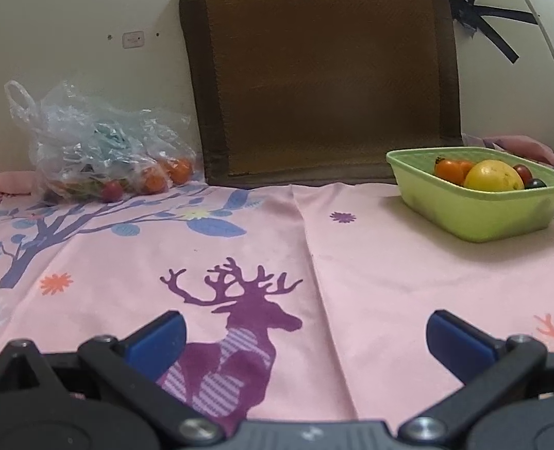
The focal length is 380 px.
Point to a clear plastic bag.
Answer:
(96, 149)

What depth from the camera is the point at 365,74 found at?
0.506 meters

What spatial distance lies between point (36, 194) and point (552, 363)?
595mm

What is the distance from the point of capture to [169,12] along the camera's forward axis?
48.2cm

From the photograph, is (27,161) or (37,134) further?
(27,161)

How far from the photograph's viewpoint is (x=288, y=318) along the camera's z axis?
0.798ft

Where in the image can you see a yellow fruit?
(493, 175)

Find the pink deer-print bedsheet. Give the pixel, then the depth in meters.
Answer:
[302,221], 0.369 meters

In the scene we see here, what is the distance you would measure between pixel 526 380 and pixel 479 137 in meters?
0.595

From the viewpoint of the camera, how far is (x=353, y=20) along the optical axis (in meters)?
0.475

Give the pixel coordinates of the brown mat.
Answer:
(323, 67)

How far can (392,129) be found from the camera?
1.764 feet

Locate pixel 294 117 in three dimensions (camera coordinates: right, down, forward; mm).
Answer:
(24, -154, 534)

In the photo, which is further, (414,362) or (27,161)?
(27,161)

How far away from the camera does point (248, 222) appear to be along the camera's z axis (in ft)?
1.268

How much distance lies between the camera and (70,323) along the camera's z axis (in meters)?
0.242

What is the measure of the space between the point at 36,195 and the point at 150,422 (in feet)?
1.774

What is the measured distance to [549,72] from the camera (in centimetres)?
51.2

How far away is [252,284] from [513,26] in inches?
23.00

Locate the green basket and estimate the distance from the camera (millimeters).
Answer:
(483, 206), 290 millimeters

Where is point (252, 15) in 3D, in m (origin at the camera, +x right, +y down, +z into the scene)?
(-0.039, -0.289, 0.475)
